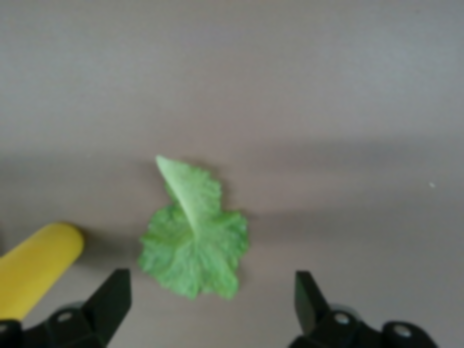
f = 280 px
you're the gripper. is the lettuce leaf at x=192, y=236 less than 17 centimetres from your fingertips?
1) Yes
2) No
1)
